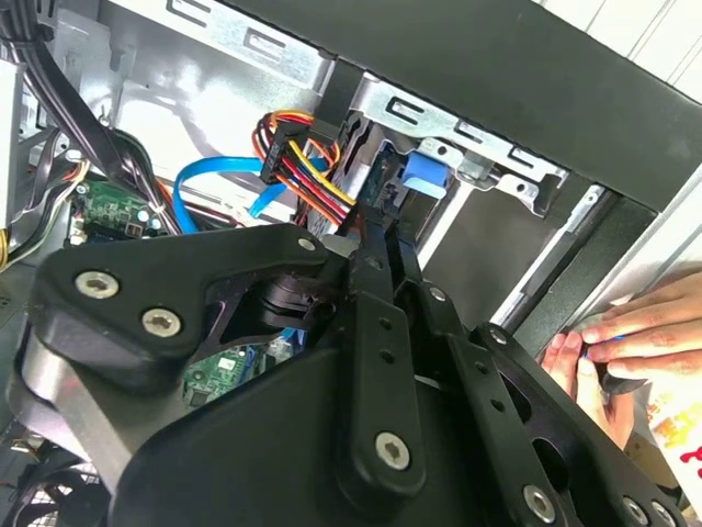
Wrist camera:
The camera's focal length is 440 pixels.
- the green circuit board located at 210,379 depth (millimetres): 399
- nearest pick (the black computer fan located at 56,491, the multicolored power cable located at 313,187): multicolored power cable
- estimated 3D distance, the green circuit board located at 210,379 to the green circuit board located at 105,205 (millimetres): 180
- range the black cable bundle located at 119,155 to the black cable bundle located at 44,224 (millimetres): 159
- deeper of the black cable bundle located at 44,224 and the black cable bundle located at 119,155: black cable bundle located at 44,224
